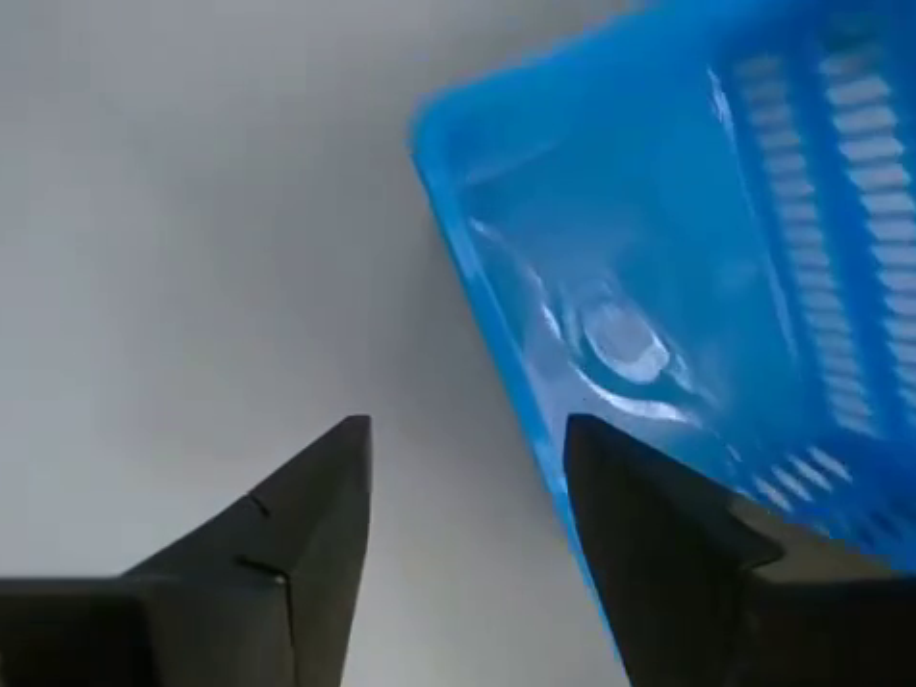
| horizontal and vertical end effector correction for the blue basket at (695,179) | right: 6.9 cm, then up: 3.8 cm |
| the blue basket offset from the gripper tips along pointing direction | 9.4 cm |
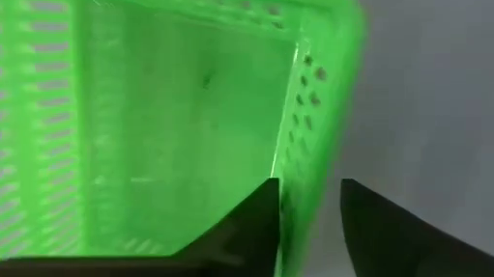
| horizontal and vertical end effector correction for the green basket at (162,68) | left: 5.9 cm, then up: 3.8 cm |
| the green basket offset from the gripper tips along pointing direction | 3.2 cm |
